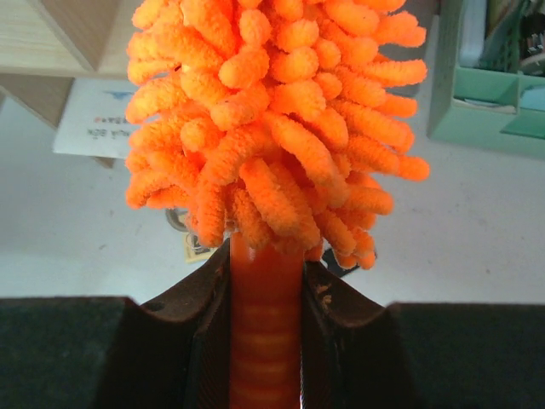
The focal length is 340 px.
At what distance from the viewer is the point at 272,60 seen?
0.09m

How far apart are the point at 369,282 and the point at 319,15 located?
428 mm

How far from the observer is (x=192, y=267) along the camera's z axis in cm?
49.8

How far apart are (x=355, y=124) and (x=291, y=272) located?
0.155ft

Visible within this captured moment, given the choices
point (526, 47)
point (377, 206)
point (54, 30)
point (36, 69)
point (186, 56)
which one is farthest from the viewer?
point (526, 47)

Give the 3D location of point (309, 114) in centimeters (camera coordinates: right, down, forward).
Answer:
(1.0, -2.4, 8.6)

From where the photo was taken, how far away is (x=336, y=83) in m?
0.09

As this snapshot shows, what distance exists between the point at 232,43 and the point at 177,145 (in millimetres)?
30

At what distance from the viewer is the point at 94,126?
1.396ft

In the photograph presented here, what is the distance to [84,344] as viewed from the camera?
0.03 meters

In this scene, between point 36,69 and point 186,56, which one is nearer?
point 186,56

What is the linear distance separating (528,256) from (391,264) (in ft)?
0.62

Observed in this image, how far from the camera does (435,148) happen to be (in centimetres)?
52.1

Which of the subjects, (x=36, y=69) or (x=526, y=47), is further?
(x=526, y=47)

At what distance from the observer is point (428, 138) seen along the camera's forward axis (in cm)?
52.6

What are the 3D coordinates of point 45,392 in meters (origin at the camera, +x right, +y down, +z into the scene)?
(-0.022, 0.018, 0.033)

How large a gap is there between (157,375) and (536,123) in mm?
593

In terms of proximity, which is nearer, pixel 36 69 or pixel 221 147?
pixel 221 147

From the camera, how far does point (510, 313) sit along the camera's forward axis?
0.03 m

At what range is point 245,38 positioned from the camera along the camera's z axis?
82mm

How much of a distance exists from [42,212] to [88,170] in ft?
0.32

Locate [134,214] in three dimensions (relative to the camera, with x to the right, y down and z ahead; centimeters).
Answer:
(-21.6, 1.0, 53.2)

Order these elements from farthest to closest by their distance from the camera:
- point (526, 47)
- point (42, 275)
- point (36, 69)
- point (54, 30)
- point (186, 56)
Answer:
point (42, 275), point (526, 47), point (36, 69), point (54, 30), point (186, 56)
